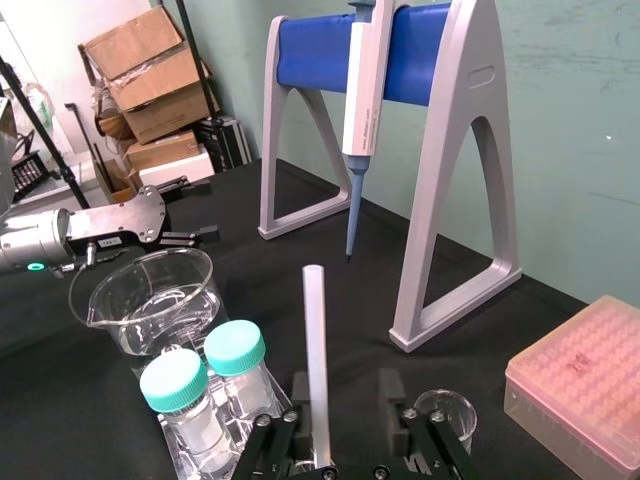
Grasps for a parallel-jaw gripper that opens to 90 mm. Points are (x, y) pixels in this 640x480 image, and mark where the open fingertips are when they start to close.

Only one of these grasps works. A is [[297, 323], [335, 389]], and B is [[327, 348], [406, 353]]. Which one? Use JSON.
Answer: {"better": "A", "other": "finger_hits_object"}

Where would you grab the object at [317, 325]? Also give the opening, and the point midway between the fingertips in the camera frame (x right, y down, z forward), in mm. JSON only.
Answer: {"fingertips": [[282, 349], [357, 349]], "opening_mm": 30, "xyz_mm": [-2, 40, 154]}

